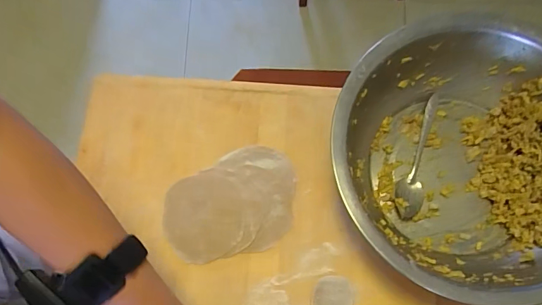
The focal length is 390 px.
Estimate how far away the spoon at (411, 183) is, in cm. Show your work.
Opposite edges: (428, 99), (409, 220)
True size across the view ≈ 15.0 cm
Size in pixels = √((428 − 409)² + (220 − 99)²) = 122 px
Distance from the camera = focal length × true size ÷ size in pixels = 390 × 15.0 ÷ 122 = 48.0 cm
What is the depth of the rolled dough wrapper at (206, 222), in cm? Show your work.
Opposite edges: (207, 169), (207, 263)
True size across the view ≈ 11.2 cm
Size in pixels = 263 − 169 = 94 px
Distance from the camera = focal length × true size ÷ size in pixels = 390 × 11.2 ÷ 94 = 46.5 cm
